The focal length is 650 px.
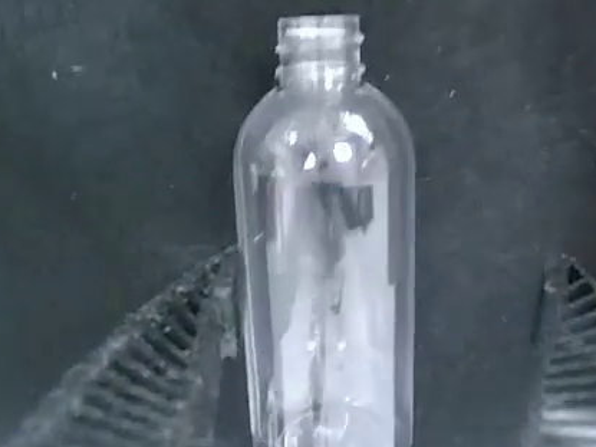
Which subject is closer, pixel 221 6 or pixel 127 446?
pixel 127 446

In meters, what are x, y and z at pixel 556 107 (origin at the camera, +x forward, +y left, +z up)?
(0.172, -0.069, 0.031)

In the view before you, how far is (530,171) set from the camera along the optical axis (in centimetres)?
17.8

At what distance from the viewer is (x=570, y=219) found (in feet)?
0.599

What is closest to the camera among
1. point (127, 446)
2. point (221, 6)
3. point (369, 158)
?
point (127, 446)

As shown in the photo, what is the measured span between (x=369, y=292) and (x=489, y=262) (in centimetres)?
5.8

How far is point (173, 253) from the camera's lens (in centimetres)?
18.1

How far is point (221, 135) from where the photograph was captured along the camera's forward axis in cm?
17.1

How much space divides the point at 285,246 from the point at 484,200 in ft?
0.223

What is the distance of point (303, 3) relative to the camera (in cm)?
16.2

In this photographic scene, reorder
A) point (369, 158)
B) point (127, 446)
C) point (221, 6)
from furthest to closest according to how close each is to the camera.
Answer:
point (221, 6) > point (369, 158) > point (127, 446)

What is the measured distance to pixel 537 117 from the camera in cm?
17.3

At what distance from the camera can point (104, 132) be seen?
169 millimetres

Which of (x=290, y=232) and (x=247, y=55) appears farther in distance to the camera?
(x=247, y=55)

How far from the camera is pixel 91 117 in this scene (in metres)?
0.168

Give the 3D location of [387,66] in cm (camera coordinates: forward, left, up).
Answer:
(16.8, -2.3, 4.1)

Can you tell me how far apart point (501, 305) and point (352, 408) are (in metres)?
0.065

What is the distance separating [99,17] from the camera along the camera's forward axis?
0.161 meters

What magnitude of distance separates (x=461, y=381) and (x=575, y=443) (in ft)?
0.374

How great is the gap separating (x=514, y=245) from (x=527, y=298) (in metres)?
0.017

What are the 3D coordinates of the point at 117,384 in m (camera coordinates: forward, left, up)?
(0.099, 0.027, -0.024)

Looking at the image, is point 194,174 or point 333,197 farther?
point 194,174

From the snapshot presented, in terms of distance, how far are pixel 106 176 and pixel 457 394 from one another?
4.72 inches
